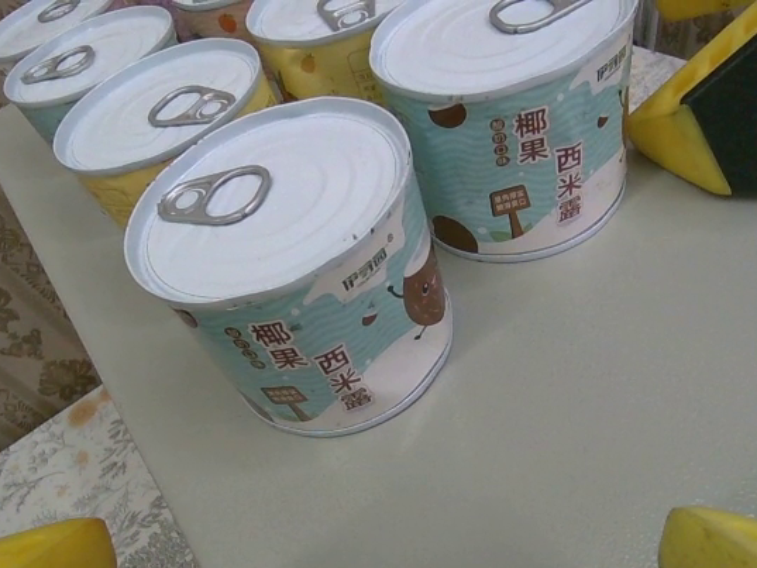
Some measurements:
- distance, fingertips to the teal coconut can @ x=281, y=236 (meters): 0.070
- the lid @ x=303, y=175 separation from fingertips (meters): 0.089
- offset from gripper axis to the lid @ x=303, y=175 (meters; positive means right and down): [-0.020, -0.049]
